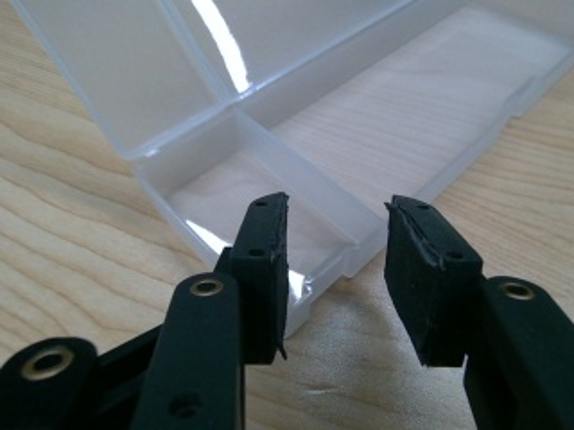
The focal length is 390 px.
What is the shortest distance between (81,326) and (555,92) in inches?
8.35

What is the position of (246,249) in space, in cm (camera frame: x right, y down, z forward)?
(-0.8, 0.7, 7.6)

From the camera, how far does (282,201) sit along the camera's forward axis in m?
0.10

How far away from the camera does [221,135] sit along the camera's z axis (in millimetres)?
158

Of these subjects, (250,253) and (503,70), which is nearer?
(250,253)

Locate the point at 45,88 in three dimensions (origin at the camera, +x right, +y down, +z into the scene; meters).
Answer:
(-0.111, -0.058, 0.184)

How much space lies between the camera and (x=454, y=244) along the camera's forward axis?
2.92 inches

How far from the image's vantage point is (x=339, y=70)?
0.584ft

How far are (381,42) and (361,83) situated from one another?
0.094 ft

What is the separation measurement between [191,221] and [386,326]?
0.07 metres

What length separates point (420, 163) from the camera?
0.493 feet

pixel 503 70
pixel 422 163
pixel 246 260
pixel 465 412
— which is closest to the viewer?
pixel 246 260

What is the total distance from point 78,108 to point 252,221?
0.433ft

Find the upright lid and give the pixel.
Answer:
[115,72]

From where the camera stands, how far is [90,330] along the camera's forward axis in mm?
119

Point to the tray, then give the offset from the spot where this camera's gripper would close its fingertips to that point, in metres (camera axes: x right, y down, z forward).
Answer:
[391,135], offset (0.029, -0.040, 0.048)

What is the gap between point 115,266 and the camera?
0.13 metres

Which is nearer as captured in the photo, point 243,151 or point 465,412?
point 465,412

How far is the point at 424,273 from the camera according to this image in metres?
0.08
